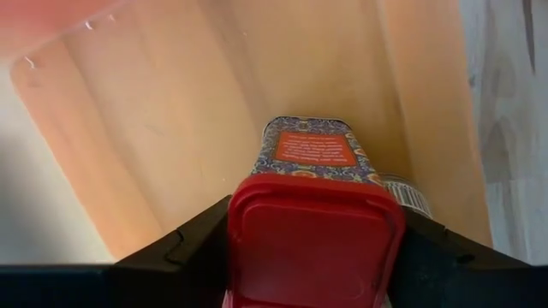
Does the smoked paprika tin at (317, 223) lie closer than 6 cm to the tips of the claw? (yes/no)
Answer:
Yes
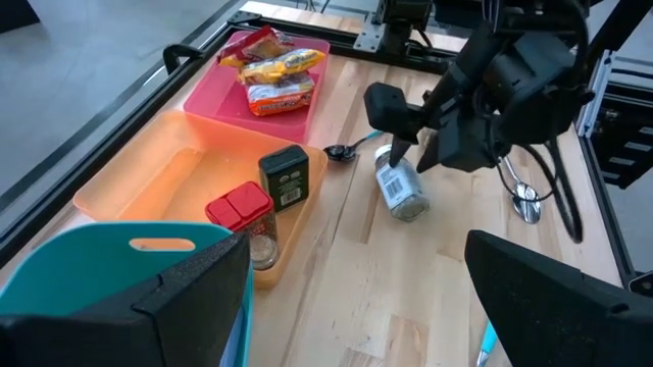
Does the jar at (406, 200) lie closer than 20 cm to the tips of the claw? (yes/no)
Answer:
No
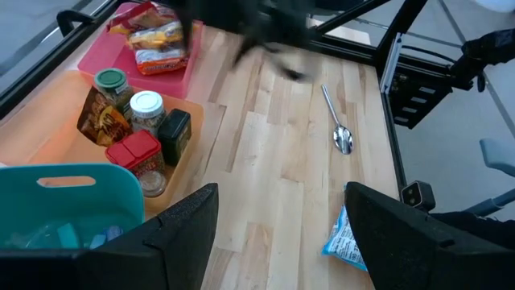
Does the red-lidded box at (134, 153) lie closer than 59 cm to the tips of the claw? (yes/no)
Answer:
Yes
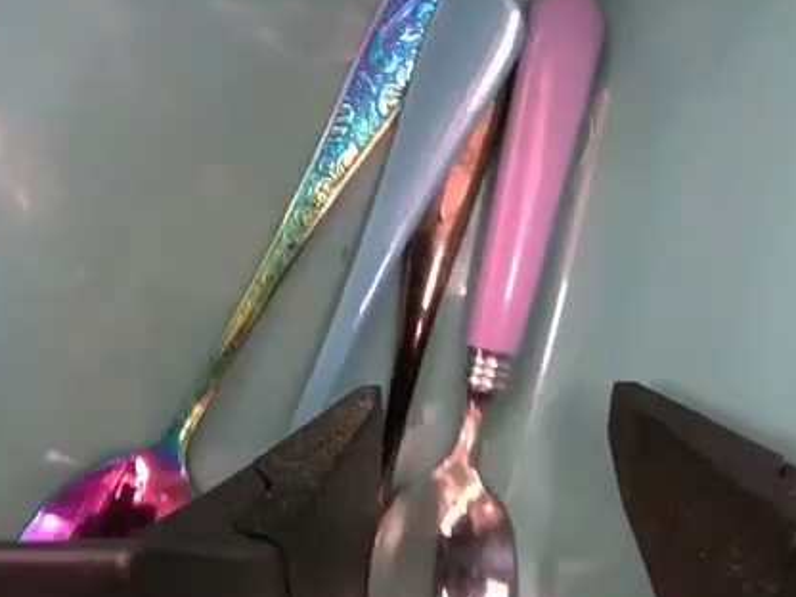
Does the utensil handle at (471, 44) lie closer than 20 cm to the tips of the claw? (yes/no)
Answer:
Yes
